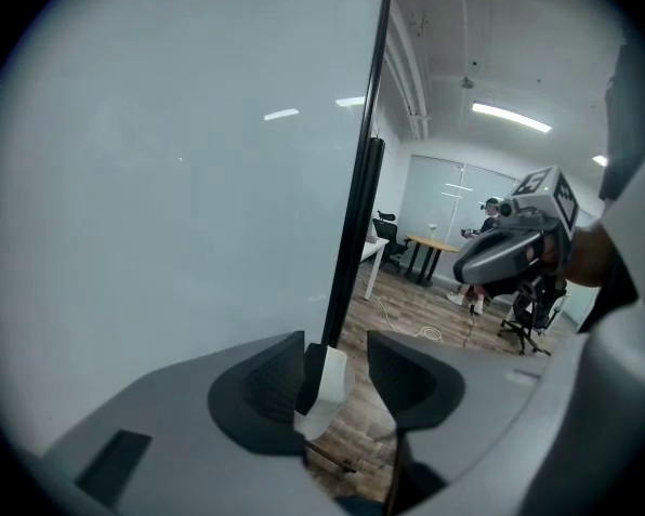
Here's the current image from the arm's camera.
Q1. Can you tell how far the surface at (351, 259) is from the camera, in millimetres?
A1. 197 millimetres

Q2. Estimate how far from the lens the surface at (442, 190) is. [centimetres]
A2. 259.7 centimetres

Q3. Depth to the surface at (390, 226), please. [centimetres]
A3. 261.7 centimetres

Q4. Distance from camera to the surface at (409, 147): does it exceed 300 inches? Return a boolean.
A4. false

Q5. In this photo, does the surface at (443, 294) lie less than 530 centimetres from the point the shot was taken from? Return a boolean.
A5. true

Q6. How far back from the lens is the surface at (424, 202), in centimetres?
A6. 284.3 centimetres

